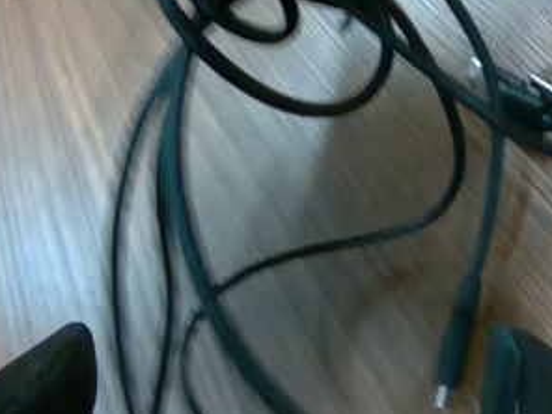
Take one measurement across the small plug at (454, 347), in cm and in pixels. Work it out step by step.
Physical size ≈ 4.2 cm
Opposite edges: (439, 408), (472, 276)
Size in the image = sqrt((472 - 439)^2 + (408 - 276)^2) = 136 px
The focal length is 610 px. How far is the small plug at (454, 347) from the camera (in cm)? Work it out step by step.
Depth = focal length * physical size / size in the image = 610 * 4.2 / 136 = 18.8 cm
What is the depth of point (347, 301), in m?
0.215
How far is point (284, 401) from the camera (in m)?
0.207
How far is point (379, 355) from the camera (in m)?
0.203
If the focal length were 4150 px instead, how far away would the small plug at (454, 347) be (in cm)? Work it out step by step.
Depth = focal length * physical size / size in the image = 4150 * 4.2 / 136 = 128.2 cm
